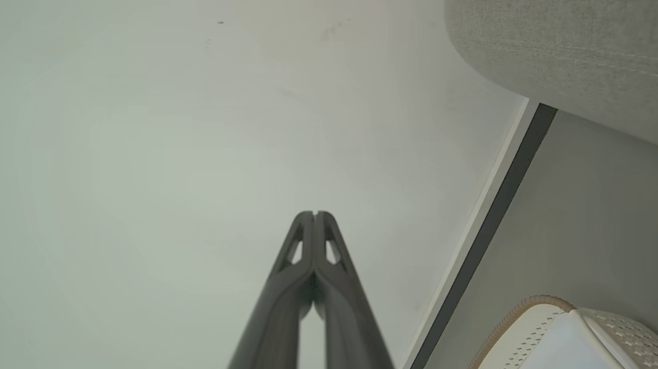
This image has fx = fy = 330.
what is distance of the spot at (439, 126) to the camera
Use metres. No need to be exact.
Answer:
Maybe 0.59 m.
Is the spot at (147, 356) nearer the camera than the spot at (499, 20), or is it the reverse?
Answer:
The closer one is the spot at (499, 20).
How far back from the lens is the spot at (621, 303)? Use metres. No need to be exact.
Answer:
I'd say 0.44 m.
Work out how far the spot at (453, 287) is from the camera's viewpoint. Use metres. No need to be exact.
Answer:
0.74 m, roughly.
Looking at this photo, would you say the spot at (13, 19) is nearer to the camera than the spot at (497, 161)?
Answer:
yep
